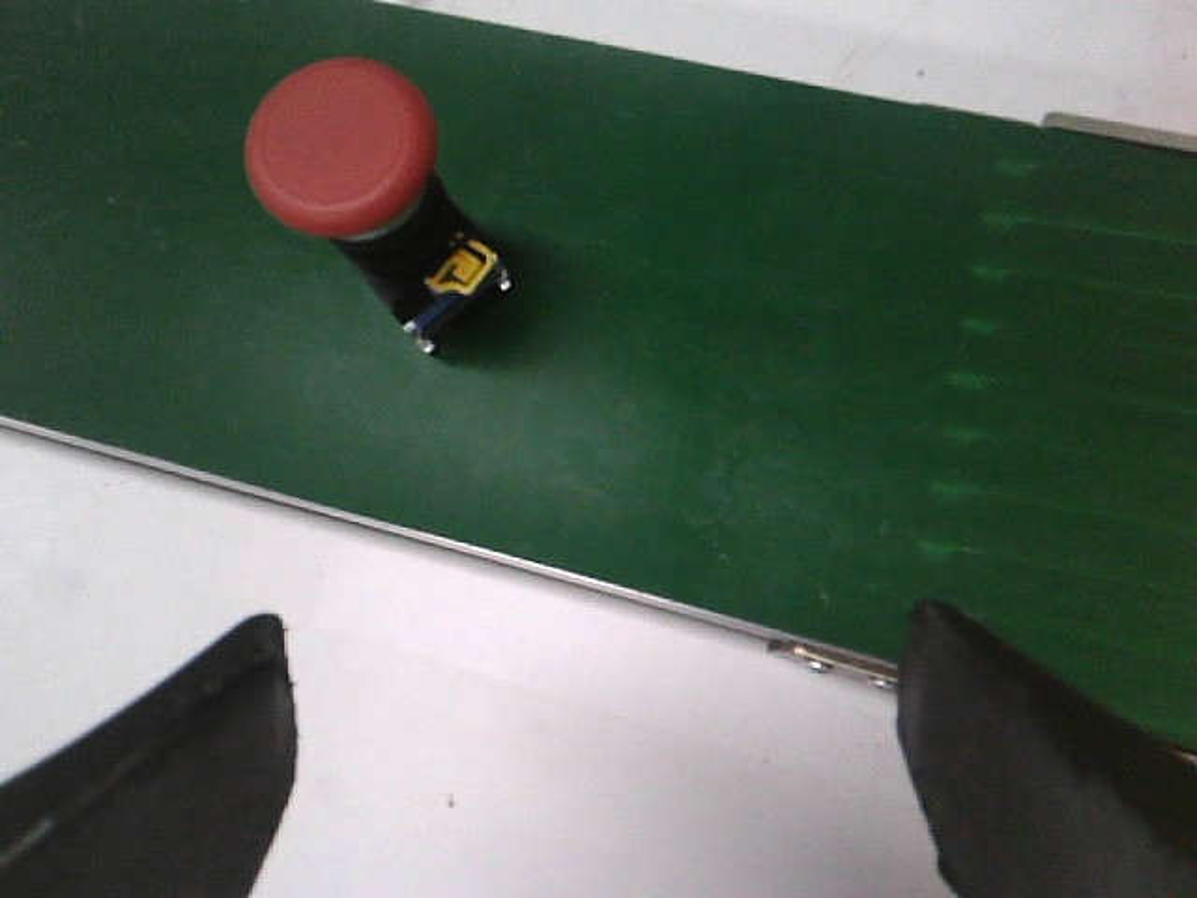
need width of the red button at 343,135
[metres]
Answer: Close to 0.035 metres.
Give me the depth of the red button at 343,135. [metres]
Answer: That's 0.171 metres.
